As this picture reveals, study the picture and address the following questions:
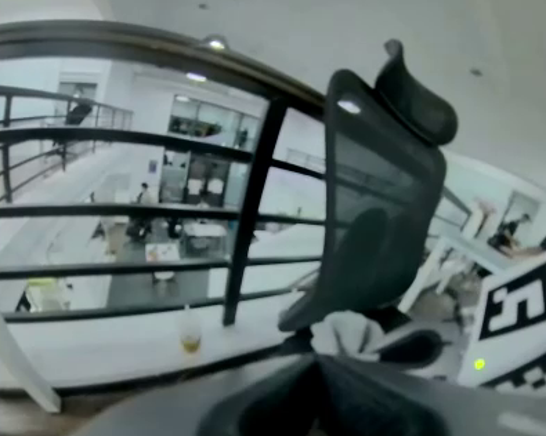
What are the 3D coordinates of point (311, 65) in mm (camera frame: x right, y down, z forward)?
(691, -3287, 3998)

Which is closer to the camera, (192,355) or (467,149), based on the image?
(192,355)

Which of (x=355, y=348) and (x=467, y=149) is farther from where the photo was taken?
(x=467, y=149)

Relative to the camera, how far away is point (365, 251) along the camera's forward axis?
16.92 inches

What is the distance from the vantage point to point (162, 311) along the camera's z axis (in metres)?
0.659

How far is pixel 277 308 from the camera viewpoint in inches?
37.59

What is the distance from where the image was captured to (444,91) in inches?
104.63

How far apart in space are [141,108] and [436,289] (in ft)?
23.081

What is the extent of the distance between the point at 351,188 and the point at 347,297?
253 mm

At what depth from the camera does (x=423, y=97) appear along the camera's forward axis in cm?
44.5

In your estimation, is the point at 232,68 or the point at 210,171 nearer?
the point at 232,68

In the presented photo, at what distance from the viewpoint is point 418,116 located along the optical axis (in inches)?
17.63

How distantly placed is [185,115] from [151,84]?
3.952 feet

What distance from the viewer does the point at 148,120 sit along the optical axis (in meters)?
5.091

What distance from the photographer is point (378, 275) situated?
1.562 ft

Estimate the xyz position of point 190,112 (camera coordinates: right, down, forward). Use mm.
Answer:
(-2311, -2917, 5527)

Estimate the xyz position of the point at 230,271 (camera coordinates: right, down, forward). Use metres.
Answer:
(-0.149, 0.178, 0.698)

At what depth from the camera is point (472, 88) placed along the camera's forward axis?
7.199ft

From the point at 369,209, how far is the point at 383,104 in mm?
234

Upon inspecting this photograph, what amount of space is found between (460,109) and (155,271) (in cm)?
461.7

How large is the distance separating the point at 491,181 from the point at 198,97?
7.182 meters

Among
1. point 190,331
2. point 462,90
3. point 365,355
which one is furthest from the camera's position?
point 462,90

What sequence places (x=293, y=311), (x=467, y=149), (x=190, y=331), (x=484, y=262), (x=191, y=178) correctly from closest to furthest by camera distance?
(x=293, y=311) < (x=190, y=331) < (x=484, y=262) < (x=467, y=149) < (x=191, y=178)
